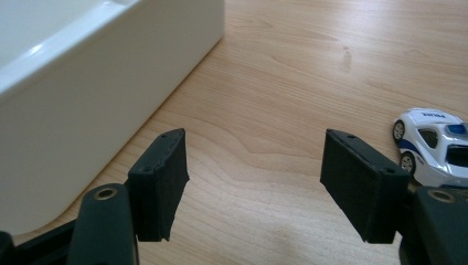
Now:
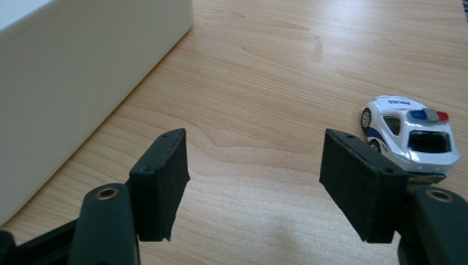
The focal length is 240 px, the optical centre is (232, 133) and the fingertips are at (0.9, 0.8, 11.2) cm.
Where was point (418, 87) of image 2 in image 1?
[452, 100]
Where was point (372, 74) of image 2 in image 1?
[403, 86]
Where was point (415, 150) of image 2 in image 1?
[453, 164]
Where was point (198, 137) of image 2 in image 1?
[232, 143]
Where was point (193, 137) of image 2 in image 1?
[227, 143]
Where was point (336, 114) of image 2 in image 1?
[367, 125]
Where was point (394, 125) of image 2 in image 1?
[430, 138]
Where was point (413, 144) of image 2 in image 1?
[450, 157]
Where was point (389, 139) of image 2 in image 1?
[425, 152]
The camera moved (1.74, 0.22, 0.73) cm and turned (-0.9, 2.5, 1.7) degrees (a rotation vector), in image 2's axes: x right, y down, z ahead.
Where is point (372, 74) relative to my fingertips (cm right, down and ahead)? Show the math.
Match in image 1: (403, 86)
Lens distortion: small
Without the rotation = (403, 86) rotated by (0.9, -2.5, -1.7) degrees = (387, 79)
Parallax in x = 387 - 372 = 15 px
Pixels from centre = 387 - 232 = 155 px
Depth = (focal length · move right - pixels from centre · move ahead) / parallax = (240 · 1.74 - 155 · 0.73) / 15 = (417.6 - 113.15) / 15 = 304.45 / 15 = 20.3 cm
Right of the camera = (x - centre x) · depth / focal length = (372 - 232) · 20.3 / 240 = 11.8 cm
Down from the camera = (y - centre y) · depth / focal length = (74 - 133) · 20.3 / 240 = -5.0 cm
From the fingertips = (right, down, depth) - fingertips = (11.8, -5.0, 20.3) - (0.9, 0.8, 11.2) = (10.9, -5.8, 9.1) cm
Between the fingers? no
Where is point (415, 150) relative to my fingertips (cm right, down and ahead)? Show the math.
Match in image 1: (453, 164)
Lens distortion: small
Without the rotation = (453, 164) rotated by (0.9, -2.5, -1.7) degrees = (435, 153)
Parallax in x = 435 - 415 = 20 px
Pixels from centre = 435 - 232 = 203 px
Depth = (focal length · move right - pixels from centre · move ahead) / parallax = (240 · 1.74 - 203 · 0.73) / 20 = (417.6 - 148.19) / 20 = 269.41 / 20 = 13.5 cm
Right of the camera = (x - centre x) · depth / focal length = (415 - 232) · 13.5 / 240 = 10.3 cm
Down from the camera = (y - centre y) · depth / focal length = (150 - 133) · 13.5 / 240 = 1.0 cm
From the fingertips = (right, down, depth) - fingertips = (10.3, 1.0, 13.5) - (0.9, 0.8, 11.2) = (9.4, 0.2, 2.3) cm
Between the fingers? no
